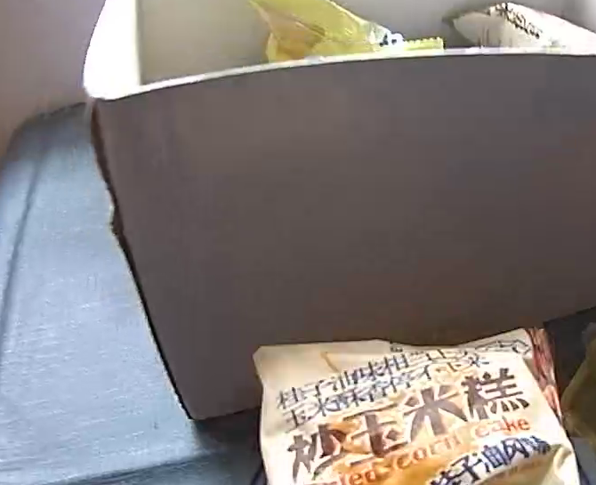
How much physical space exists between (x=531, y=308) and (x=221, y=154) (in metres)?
0.138

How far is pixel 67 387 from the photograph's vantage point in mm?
198

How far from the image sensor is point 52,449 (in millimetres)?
177

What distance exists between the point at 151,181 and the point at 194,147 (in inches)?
0.49

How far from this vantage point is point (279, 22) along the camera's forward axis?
0.809 feet

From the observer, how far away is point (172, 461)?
17.3 cm

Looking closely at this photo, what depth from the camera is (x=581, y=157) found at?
151 millimetres

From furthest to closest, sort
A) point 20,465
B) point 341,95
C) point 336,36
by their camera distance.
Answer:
point 336,36, point 20,465, point 341,95

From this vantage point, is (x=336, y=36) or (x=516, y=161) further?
(x=336, y=36)

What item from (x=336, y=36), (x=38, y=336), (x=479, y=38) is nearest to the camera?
(x=38, y=336)

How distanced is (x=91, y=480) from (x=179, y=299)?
0.260 ft

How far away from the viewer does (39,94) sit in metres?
0.384

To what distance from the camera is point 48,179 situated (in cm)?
31.7

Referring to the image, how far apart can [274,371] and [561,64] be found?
0.106m

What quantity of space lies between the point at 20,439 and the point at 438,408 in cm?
16.3

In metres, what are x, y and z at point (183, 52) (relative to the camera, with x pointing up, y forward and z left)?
(0.108, 0.298, 0.069)

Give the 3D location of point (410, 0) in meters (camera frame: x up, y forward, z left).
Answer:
(0.152, 0.312, -0.062)

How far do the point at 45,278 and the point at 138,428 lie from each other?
0.339ft

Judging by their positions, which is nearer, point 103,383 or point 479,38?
point 103,383

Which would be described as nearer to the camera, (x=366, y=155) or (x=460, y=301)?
(x=366, y=155)

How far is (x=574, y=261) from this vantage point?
185 mm

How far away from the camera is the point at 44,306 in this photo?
0.232 m

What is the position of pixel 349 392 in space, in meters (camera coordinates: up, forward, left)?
(-0.030, 0.106, -0.010)
